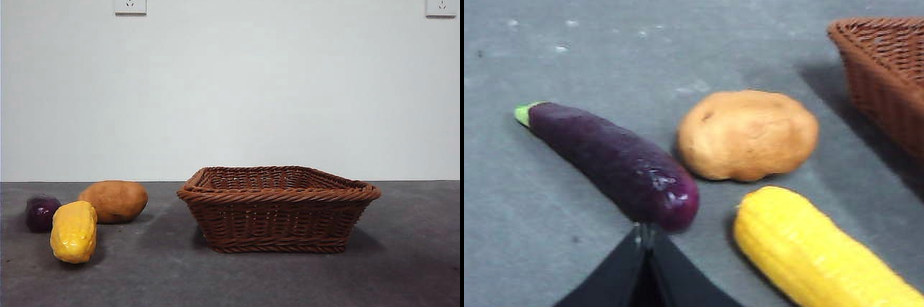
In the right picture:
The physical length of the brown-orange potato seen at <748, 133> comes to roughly 10 cm.
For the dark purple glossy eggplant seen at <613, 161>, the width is 4 cm.
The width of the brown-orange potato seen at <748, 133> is 6 cm.
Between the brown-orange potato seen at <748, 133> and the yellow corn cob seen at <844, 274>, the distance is 11 cm.
